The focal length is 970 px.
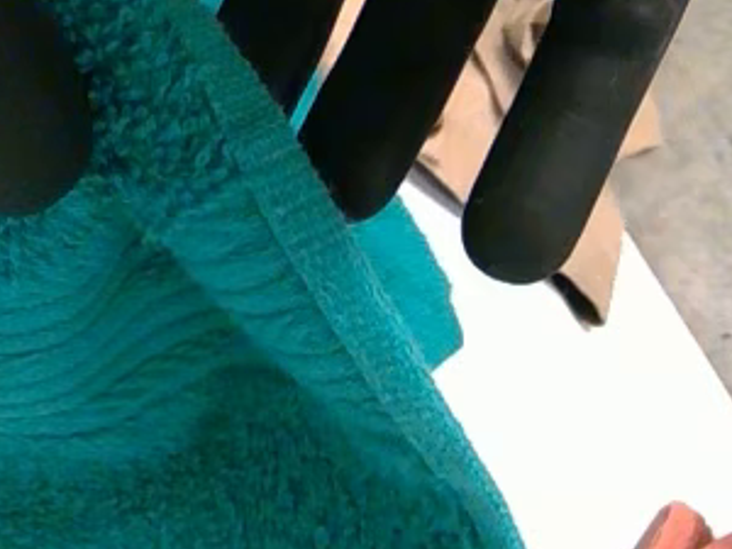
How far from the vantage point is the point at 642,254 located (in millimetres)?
682

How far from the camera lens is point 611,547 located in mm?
421

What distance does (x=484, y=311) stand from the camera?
1.424 feet

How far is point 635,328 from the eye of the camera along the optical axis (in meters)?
0.583

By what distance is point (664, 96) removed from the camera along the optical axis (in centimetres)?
65.5

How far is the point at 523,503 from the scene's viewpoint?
384mm

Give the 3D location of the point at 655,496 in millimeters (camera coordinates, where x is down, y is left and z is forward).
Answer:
(105, -135, 484)

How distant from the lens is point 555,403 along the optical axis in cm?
44.7

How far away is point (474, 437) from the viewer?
1.251ft

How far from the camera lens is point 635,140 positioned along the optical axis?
534 millimetres
